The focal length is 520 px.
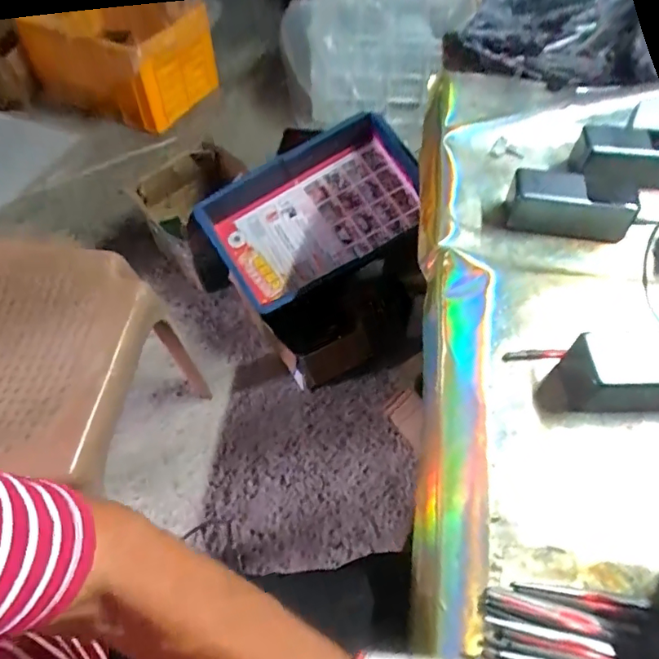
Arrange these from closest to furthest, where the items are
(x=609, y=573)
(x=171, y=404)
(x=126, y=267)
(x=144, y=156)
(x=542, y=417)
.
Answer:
(x=609, y=573), (x=542, y=417), (x=126, y=267), (x=171, y=404), (x=144, y=156)

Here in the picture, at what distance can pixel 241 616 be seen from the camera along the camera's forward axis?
0.808ft

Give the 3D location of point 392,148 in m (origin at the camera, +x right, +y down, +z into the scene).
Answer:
(0.125, -0.358, 1.031)

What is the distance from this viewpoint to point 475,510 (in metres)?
0.399

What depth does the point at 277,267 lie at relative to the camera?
39.38 inches

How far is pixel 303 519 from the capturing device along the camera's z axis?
0.908 metres

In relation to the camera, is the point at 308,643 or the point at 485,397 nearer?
the point at 308,643

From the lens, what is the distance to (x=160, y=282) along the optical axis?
1167mm

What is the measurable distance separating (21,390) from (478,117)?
0.677m

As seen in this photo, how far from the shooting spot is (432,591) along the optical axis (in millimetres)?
381

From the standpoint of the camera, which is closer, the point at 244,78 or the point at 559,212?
the point at 559,212

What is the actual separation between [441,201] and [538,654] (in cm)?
45.4

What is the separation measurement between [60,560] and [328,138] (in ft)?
3.086

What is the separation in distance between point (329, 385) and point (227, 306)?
28.2cm

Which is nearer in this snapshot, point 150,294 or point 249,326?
point 150,294

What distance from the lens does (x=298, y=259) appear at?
103.1cm

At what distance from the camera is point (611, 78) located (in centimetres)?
73.9

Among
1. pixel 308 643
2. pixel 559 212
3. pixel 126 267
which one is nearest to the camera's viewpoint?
pixel 308 643

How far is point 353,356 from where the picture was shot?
1.052 m

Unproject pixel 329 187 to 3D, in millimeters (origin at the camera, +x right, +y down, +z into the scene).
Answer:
(-1, -286, 1051)

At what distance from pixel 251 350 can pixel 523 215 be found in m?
0.653

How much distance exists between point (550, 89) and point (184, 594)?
0.772 meters

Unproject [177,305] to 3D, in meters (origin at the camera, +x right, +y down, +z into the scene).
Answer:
(-0.353, -0.056, 1.200)
